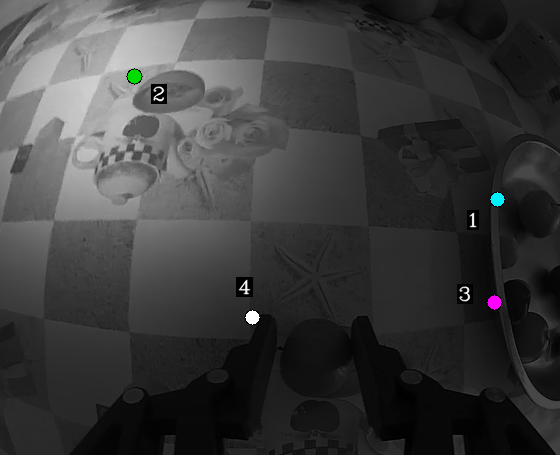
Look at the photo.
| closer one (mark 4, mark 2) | Mark 4 |
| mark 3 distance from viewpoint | 153 millimetres |
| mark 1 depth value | 138 millimetres |
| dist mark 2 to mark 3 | 312 millimetres |
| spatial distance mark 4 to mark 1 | 161 millimetres |
